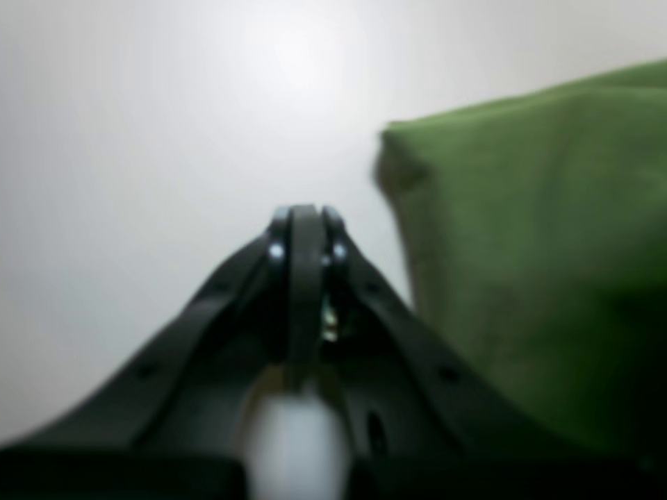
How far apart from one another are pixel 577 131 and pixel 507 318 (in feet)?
0.228

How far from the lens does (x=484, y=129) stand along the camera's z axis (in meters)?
0.133

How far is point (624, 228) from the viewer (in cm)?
13.9

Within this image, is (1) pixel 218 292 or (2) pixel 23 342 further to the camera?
(2) pixel 23 342

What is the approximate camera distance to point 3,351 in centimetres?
11.2

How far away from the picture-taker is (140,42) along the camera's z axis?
11.9 centimetres

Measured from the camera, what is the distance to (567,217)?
0.140m

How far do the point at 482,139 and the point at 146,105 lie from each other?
0.368 ft

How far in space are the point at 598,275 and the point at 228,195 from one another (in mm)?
128

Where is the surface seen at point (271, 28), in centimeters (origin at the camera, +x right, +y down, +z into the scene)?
(-2.1, -7.3, 12.4)

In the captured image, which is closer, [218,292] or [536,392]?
[218,292]

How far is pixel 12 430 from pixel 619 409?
20.5 cm

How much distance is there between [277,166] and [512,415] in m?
0.093

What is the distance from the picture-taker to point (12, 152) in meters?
0.115

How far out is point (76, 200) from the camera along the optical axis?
0.114 metres

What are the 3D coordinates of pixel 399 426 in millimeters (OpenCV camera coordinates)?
(11, 31, 68)

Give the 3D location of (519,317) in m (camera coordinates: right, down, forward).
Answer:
(0.063, 0.023, 0.136)

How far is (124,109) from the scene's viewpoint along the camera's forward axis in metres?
0.117

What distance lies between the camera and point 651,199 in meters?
0.140

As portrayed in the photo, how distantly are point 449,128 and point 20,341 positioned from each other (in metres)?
0.158

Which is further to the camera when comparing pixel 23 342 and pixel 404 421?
pixel 23 342
